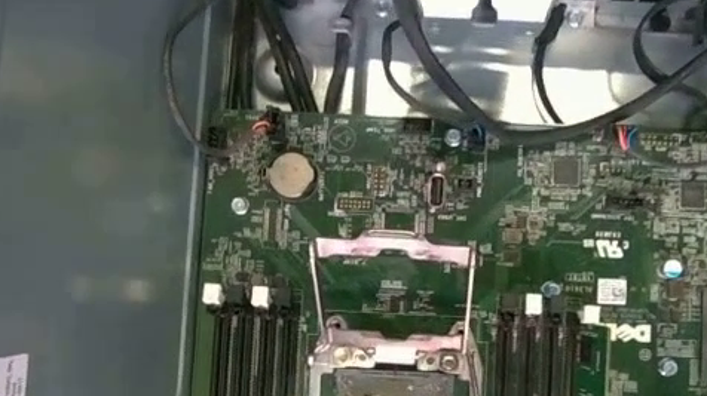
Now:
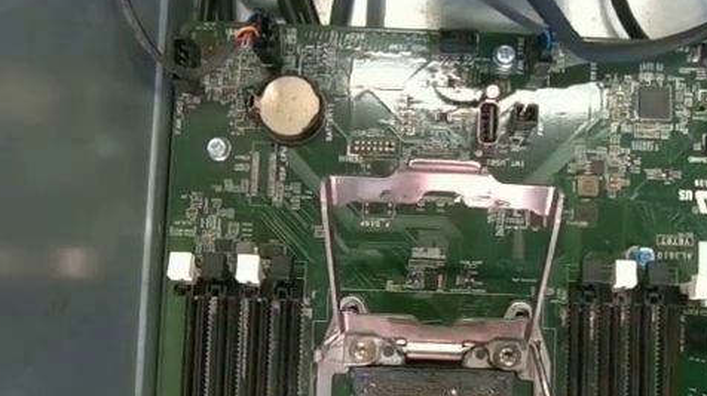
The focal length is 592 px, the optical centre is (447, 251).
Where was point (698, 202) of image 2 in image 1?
[598, 248]
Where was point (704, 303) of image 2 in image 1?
[590, 326]
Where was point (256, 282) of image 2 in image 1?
[265, 306]
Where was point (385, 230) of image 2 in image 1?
[362, 267]
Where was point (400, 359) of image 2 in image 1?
[370, 363]
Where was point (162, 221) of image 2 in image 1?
[197, 258]
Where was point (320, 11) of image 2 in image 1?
[316, 96]
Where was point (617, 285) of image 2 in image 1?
[527, 312]
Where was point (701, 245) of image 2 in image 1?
[599, 281]
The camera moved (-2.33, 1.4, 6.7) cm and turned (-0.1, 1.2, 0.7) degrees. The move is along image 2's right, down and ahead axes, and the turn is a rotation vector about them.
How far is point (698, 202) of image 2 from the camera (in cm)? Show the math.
Same point in image 1: (598, 248)
Lens distortion: small
Without the rotation = (598, 248) rotated by (0.1, -1.2, -0.7) degrees = (585, 245)
Disparity in x = 585 - 698 = -113 px
Pixels from centre = 585 - 447 = 138 px
Depth = (focal length * move right - pixels from centre * move ahead) / disparity = (592 * (-2.33) - 138 * 6.7) / (-113) = (-1379.36 - 924.6) / (-113) = -2303.96 / (-113) = 20.4 cm
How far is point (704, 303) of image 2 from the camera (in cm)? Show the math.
Same point in image 1: (590, 326)
Lens distortion: small
Without the rotation = (590, 326) rotated by (0.1, -1.2, -0.7) degrees = (578, 323)
Disparity in x = 578 - 704 = -126 px
Pixels from centre = 578 - 447 = 131 px
Depth = (focal length * move right - pixels from centre * move ahead) / disparity = (592 * (-2.33) - 131 * 6.7) / (-126) = (-1379.36 - 877.7) / (-126) = -2257.06 / (-126) = 17.9 cm
